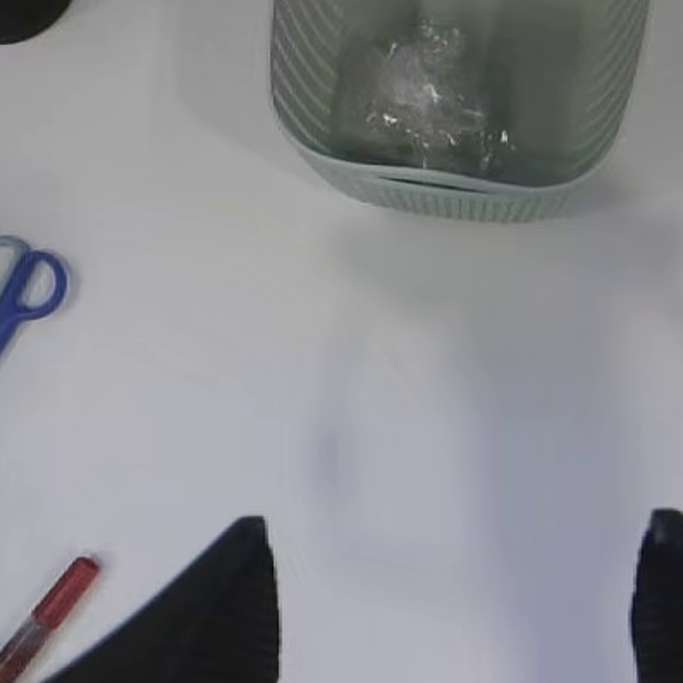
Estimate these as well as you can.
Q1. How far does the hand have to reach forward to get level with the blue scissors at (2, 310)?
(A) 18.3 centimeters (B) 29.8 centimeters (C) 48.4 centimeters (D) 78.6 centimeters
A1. (B) 29.8 centimeters

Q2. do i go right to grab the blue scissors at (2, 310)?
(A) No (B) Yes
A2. (A) No

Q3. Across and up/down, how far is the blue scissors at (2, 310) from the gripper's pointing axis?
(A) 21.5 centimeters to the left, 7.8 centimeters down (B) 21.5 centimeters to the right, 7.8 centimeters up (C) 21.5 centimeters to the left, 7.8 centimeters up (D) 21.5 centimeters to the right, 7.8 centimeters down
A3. (A) 21.5 centimeters to the left, 7.8 centimeters down

